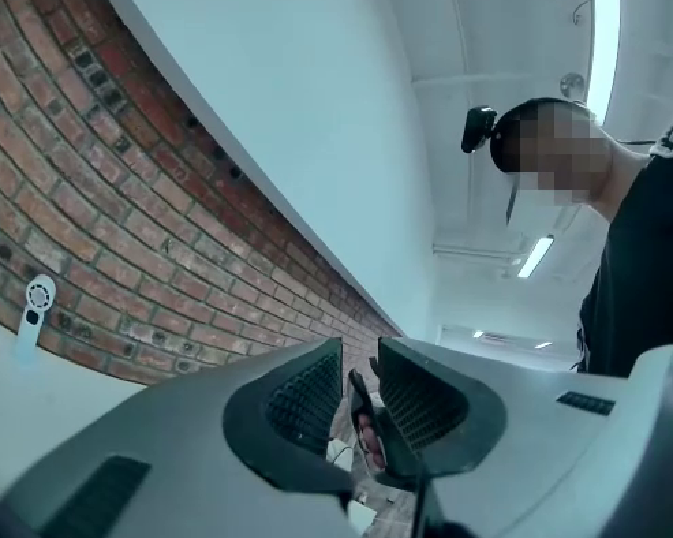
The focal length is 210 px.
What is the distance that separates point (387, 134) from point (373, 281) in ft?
2.882

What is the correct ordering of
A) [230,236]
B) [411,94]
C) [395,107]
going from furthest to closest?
1. [411,94]
2. [395,107]
3. [230,236]

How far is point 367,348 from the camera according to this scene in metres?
1.709

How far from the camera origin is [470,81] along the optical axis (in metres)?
0.982

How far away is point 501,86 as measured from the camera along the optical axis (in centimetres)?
89.0

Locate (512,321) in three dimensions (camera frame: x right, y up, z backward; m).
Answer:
(3.242, -1.097, -3.083)

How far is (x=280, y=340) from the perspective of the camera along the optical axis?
0.864 meters

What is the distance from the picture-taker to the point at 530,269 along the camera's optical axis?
256.0 cm

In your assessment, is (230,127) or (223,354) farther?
(223,354)

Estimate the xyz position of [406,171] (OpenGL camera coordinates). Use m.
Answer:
(0.519, 0.732, -1.385)

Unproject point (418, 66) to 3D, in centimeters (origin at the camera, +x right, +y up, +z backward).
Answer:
(60.3, 155.3, -106.2)

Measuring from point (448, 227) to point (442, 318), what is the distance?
227.5cm

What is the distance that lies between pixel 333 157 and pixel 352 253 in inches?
16.97

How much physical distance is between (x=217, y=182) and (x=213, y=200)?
2.08 inches

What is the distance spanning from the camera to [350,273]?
981mm

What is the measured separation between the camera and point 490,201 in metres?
1.968

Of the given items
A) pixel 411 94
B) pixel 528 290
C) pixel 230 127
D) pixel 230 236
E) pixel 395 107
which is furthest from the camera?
pixel 528 290

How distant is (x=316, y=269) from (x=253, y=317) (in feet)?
1.189

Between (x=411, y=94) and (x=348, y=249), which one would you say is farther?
(x=411, y=94)

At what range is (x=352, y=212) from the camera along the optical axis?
881 millimetres

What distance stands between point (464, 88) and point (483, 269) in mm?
3188

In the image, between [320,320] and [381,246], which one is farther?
[381,246]

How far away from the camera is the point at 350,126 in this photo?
0.733m
